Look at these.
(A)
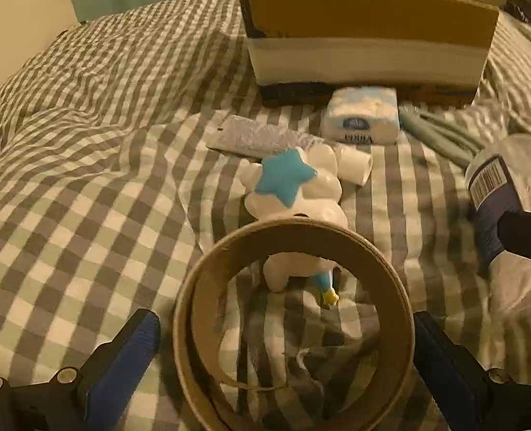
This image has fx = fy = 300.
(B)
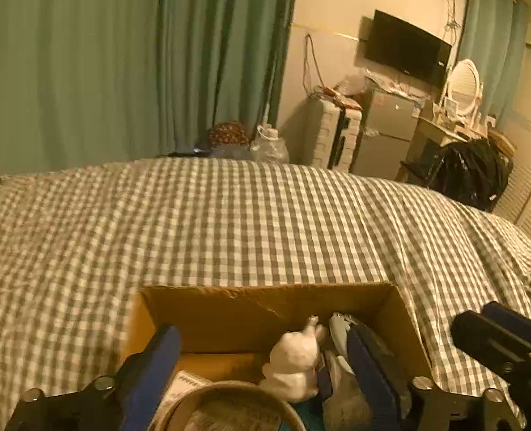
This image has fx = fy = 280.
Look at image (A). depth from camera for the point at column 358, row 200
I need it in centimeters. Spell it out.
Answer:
seventeen centimetres
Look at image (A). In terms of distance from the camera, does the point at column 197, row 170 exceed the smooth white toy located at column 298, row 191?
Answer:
yes
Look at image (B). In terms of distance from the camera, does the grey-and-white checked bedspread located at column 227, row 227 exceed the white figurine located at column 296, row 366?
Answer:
yes
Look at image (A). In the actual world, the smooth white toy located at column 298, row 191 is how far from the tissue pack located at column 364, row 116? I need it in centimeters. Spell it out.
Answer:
eight centimetres
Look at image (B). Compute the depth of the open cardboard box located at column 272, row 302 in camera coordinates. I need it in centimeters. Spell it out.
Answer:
twenty-one centimetres
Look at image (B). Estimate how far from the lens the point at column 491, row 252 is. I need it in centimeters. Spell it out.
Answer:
forty-three centimetres
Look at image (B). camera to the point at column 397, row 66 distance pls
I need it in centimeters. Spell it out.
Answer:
one hundred seventy-six centimetres
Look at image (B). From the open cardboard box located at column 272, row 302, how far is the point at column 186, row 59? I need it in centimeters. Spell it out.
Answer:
two hundred ten centimetres
